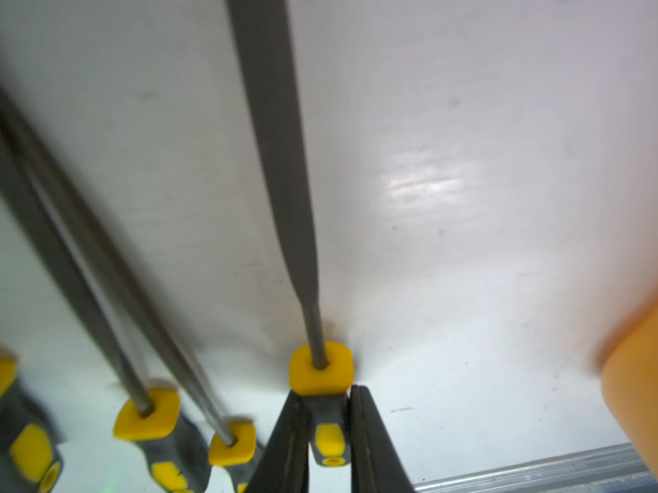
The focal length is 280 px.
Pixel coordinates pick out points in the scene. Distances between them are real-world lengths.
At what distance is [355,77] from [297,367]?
71 millimetres

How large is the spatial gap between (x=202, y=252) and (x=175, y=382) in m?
0.053

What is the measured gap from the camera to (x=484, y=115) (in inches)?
1.97

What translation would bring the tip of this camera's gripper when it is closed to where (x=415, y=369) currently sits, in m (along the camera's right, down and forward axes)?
(0.030, -0.007, 0.006)

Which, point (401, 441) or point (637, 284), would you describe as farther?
point (401, 441)

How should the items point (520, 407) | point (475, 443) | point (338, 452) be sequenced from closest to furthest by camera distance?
1. point (338, 452)
2. point (520, 407)
3. point (475, 443)

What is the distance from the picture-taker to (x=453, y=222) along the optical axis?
64 millimetres

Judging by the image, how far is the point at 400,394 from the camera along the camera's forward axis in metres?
0.112

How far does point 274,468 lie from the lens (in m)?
0.062

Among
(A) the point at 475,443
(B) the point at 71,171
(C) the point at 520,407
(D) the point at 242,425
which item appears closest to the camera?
(B) the point at 71,171

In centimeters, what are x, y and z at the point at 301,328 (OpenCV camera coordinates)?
(-0.8, 2.2, 8.1)

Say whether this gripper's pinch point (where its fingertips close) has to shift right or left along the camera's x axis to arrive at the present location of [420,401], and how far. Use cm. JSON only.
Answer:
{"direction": "right", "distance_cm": 3.8}

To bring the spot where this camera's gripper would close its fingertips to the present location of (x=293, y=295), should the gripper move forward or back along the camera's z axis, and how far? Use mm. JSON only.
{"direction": "back", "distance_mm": 23}

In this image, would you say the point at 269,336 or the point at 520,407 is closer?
the point at 269,336

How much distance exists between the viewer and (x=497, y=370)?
109mm

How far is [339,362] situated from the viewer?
0.082 meters

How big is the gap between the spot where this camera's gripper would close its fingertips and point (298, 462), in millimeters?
33

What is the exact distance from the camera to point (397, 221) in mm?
62

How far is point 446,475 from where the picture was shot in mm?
188

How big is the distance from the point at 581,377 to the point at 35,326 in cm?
19.5

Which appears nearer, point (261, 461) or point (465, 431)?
point (261, 461)

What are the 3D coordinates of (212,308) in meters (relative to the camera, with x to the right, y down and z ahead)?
(-0.030, 0.015, 0.073)

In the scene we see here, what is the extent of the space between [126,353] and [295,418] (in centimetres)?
5.1

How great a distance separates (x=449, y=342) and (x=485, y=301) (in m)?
0.020

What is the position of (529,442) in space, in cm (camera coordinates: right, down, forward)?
(12.3, 11.2, 16.7)

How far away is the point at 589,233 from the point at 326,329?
0.074 metres

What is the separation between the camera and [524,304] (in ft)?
0.280
